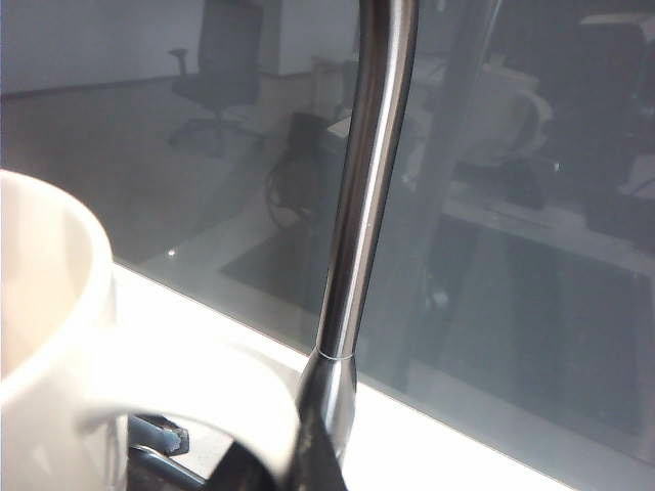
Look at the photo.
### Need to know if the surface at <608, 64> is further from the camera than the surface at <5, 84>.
No.

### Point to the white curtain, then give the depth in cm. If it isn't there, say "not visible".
not visible

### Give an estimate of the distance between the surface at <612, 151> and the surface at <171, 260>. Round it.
35 cm.

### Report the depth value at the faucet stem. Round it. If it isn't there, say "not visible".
24 cm.

